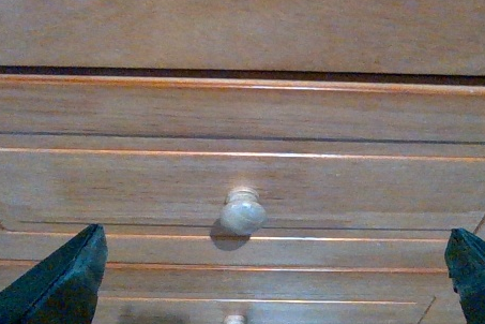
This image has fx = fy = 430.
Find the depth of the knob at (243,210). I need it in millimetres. Approx. 227 millimetres.
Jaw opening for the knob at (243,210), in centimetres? Approx. 2.5 centimetres.
